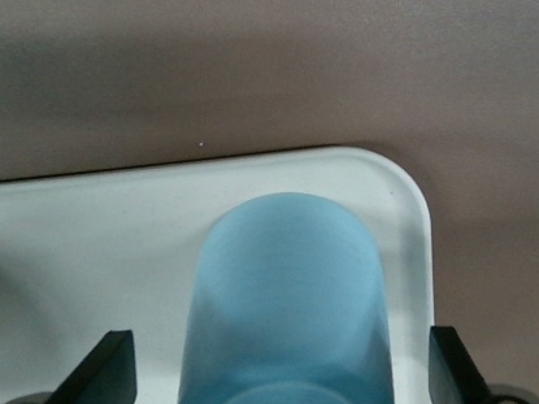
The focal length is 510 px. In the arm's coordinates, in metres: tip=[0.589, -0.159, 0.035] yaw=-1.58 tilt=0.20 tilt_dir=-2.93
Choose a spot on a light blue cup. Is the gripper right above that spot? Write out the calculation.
Light blue cup: pixel (287, 373)
Going straight down, the gripper lands at: (285, 269)
Gap right in the picture ≈ 0.002 m
Gap up in the picture ≈ 0.022 m (measured in the arm's xy plane; from this camera angle, the point appears below the landing spot)
Picture right, in the arm's axes = (cos(yaw), sin(yaw)) = (cos(-1.58), sin(-1.58)) = (-0.009, -1.000)
Picture up, in the arm's axes = (-sin(yaw), cos(yaw)) = (1.000, -0.009)
Move = gap right · picture right + gap up · picture up = 0.002 · (-0.009, -1.000) + 0.022 · (1.000, -0.009) = (0.022, -0.002) m
New position = tip + move = (0.589, -0.159) + (0.022, -0.002) = (0.611, -0.161) m
Length of the move = √(0.022² + (-0.002)²) = 0.022 m
Lined up (within 0.02 m)? 0.022 ≥ 0.02, so no
